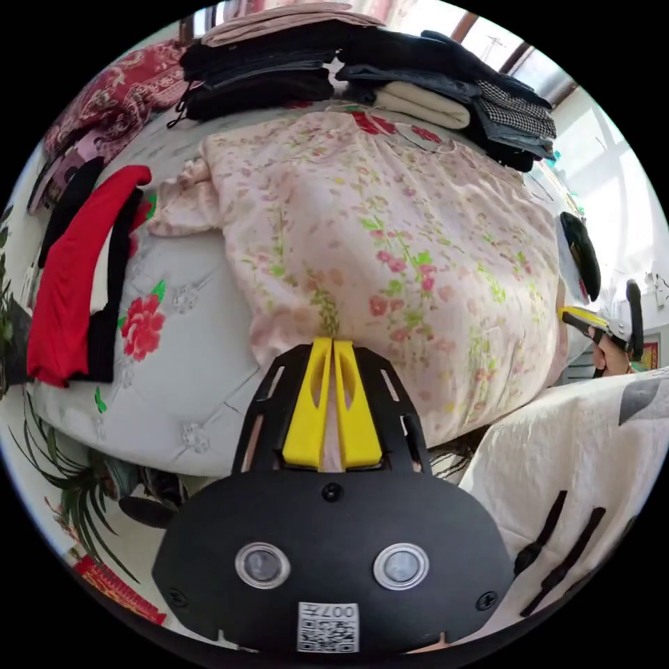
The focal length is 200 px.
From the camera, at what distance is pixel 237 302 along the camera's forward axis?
0.561 feet

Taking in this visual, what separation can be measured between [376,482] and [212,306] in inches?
7.63

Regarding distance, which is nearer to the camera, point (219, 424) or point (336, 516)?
point (336, 516)

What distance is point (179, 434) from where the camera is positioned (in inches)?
5.61

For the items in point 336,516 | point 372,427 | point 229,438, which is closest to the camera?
point 336,516

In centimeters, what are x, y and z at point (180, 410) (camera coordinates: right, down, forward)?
(-15.2, 6.8, 14.6)

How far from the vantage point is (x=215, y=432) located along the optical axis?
147 mm

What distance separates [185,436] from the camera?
143 millimetres

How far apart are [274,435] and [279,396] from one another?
0.018 meters

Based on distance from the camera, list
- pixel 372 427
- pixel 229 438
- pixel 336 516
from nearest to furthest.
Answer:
pixel 336 516 → pixel 372 427 → pixel 229 438

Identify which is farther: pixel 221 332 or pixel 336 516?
pixel 221 332

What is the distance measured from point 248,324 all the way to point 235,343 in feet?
0.071

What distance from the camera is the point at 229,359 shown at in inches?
6.29

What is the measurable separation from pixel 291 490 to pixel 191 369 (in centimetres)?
16.6

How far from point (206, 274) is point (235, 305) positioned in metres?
0.054

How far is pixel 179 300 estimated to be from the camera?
16.4cm

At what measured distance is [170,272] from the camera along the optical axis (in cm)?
16.7

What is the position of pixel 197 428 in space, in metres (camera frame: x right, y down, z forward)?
(-0.131, 0.083, 0.146)

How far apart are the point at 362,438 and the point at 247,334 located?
0.143 metres

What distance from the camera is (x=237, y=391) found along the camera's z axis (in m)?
0.155

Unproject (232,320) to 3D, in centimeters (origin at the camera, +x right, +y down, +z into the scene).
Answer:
(-9.7, -1.8, 16.7)

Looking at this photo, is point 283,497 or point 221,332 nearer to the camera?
point 283,497

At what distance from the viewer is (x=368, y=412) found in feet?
0.251
